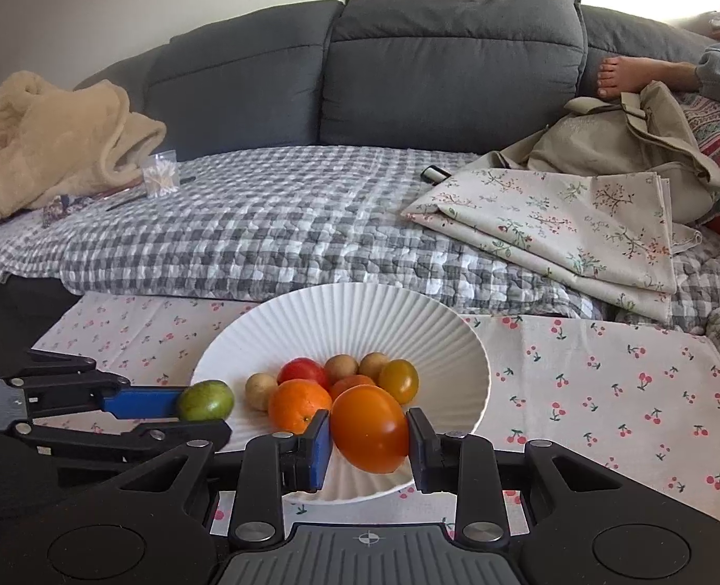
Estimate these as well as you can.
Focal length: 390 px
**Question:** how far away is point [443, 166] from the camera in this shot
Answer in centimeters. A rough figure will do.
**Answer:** 67 cm

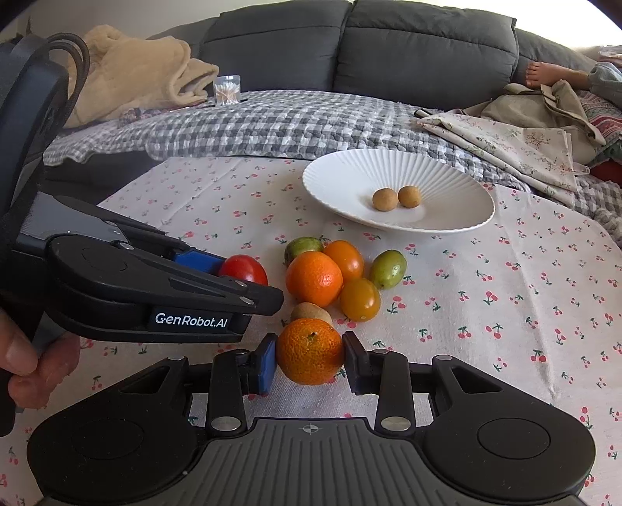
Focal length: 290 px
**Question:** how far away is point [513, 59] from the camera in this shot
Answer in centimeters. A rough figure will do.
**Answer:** 56 cm

